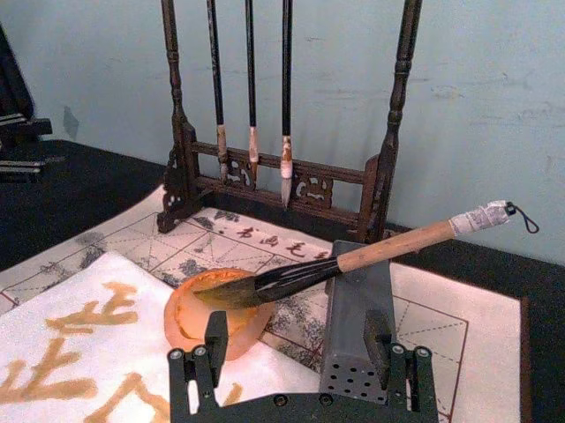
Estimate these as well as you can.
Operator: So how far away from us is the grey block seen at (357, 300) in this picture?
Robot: 9.5 inches
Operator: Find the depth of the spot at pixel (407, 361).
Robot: 5.4 inches
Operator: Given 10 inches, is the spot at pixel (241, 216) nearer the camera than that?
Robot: No
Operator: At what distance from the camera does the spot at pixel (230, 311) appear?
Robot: 11.6 inches
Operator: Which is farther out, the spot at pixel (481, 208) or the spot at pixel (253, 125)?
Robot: The spot at pixel (253, 125)
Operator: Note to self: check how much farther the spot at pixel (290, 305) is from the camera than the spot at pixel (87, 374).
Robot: 2.4 inches
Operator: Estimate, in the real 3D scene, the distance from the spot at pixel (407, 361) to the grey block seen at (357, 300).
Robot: 4.2 inches
